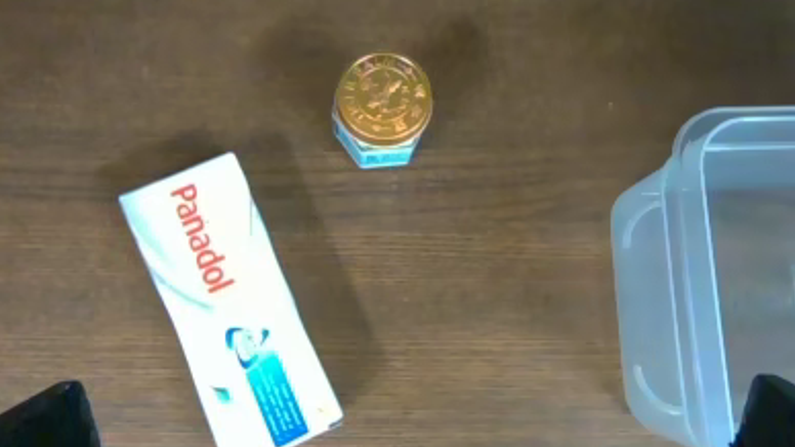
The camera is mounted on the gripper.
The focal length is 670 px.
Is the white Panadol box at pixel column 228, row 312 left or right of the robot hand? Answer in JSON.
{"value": "left"}
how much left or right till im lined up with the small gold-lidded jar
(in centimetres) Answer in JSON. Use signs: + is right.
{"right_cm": -1.7}
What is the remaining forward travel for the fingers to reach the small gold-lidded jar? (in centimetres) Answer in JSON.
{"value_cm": 18.6}
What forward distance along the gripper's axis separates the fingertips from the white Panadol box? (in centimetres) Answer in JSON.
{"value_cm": 14.4}
